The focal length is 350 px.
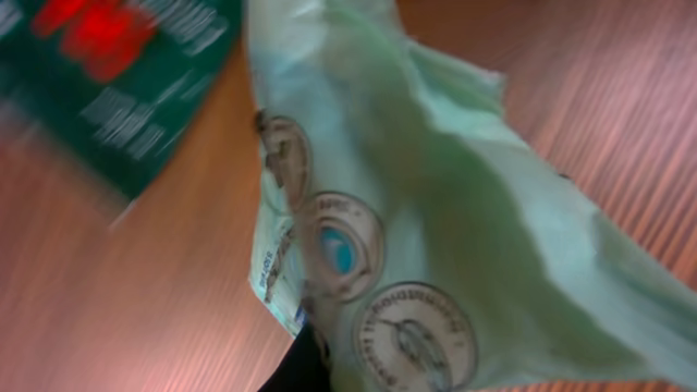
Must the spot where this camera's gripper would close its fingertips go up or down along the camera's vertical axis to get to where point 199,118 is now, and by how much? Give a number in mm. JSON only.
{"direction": "up", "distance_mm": 79}

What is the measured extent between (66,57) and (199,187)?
0.098m

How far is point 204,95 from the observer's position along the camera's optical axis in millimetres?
199

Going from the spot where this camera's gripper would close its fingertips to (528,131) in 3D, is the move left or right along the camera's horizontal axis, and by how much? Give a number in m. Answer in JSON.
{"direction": "right", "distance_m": 0.107}

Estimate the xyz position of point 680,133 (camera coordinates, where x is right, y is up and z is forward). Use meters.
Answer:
(0.196, 0.036, 0.205)

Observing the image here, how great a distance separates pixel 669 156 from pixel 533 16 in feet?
0.379

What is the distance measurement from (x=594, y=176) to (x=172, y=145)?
0.808 ft

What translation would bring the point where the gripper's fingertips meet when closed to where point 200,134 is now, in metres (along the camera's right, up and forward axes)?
(-0.084, 0.070, 0.110)

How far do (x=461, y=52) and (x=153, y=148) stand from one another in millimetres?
182

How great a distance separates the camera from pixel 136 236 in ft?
0.690

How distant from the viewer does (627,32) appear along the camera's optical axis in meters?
0.199

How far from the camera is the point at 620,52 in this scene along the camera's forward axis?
200mm

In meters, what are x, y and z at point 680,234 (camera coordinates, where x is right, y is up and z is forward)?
(0.202, -0.024, 0.211)

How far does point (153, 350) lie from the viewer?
218 millimetres

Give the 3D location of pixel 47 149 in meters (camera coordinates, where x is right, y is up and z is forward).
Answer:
(-0.174, 0.026, 0.204)

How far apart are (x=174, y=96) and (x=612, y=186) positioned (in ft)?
0.843

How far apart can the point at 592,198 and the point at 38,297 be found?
340 millimetres

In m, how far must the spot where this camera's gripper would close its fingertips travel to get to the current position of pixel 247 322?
0.142

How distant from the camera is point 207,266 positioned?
0.697 ft

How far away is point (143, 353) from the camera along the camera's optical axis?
8.58 inches

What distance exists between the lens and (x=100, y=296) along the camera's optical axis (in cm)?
21.4

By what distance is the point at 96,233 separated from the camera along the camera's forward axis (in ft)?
0.688
